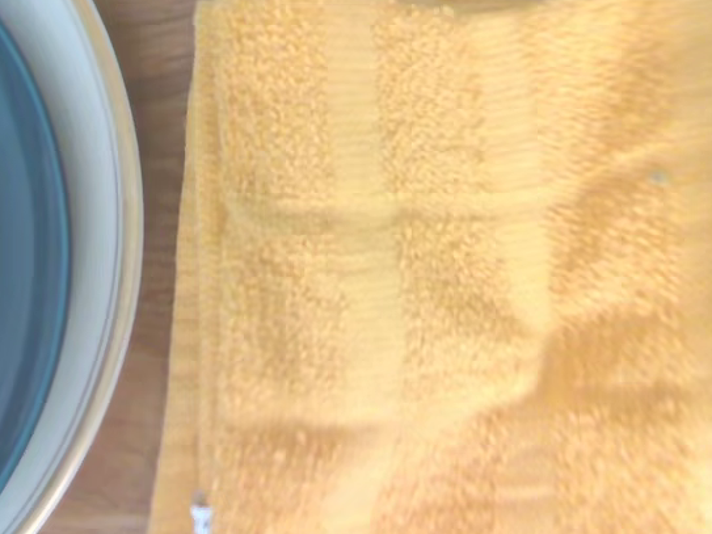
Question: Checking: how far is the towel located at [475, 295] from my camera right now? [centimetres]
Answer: ~19.0 centimetres

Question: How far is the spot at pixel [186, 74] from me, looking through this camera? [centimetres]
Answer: ~22.2 centimetres

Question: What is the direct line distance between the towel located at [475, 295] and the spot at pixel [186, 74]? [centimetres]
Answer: ~10.3 centimetres

